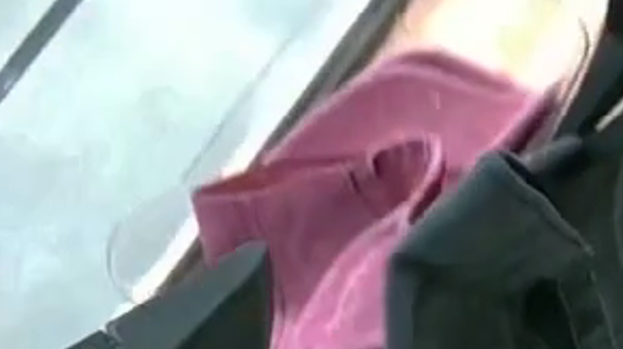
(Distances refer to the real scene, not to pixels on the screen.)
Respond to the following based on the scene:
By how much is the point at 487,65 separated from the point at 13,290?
1.561 m

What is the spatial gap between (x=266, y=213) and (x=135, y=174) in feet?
4.473

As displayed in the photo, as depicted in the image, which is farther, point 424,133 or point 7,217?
point 7,217

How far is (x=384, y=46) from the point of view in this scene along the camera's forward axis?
0.490 meters

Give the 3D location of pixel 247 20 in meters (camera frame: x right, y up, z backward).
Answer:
(-0.151, 0.377, -1.729)

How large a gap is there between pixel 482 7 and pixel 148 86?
1414 millimetres

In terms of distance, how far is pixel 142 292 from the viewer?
1.598ft

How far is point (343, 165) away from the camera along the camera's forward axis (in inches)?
15.89

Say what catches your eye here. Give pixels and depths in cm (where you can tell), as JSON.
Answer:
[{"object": "pink cloth", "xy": [362, 202], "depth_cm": 40.8}, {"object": "hat", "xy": [581, 307]}]

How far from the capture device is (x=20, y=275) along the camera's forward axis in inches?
69.11

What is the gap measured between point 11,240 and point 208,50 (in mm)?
665

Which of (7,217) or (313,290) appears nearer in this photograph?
(313,290)

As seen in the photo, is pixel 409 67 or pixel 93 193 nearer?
pixel 409 67

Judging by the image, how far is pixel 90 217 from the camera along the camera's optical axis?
1732 millimetres

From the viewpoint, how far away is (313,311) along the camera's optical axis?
1.171 feet

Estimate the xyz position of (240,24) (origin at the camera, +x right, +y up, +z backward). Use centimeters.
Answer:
(-16.6, 36.7, -173.3)

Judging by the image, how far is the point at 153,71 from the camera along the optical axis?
1797mm

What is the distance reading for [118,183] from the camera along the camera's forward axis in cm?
173.1
